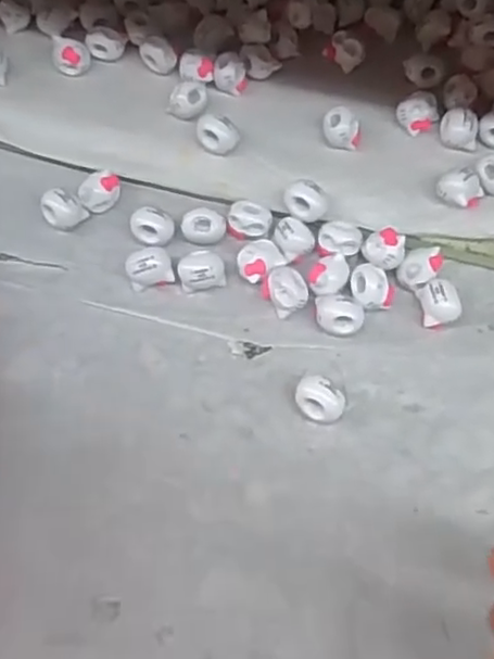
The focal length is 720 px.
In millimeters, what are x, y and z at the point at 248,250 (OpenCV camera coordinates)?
(1, -45, 402)

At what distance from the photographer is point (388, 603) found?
341 mm

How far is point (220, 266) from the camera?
15.92 inches

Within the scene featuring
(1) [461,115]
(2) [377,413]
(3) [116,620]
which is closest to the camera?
(3) [116,620]

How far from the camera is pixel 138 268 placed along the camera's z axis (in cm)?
39.7

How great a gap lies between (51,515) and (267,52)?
304 mm

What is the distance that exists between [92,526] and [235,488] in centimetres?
7.0

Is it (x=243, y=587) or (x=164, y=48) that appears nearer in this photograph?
(x=243, y=587)

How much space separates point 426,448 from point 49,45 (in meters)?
0.347

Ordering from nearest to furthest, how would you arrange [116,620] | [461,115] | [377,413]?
1. [116,620]
2. [377,413]
3. [461,115]

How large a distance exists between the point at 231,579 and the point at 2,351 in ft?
0.551

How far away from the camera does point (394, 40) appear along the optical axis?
0.475 m

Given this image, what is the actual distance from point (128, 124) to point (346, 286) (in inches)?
6.85

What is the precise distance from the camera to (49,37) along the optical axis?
45.8cm

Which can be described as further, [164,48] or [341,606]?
[164,48]

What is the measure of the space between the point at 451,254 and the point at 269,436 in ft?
0.494

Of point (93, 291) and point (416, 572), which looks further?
point (93, 291)

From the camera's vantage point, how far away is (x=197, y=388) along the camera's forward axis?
385 mm

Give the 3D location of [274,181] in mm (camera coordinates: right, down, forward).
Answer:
(16, -90, 427)

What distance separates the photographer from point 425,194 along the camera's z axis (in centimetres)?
41.3

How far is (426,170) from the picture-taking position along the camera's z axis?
42.1 centimetres

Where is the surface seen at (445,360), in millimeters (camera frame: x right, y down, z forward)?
(106, 16, 386)

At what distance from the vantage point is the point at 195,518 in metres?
0.357
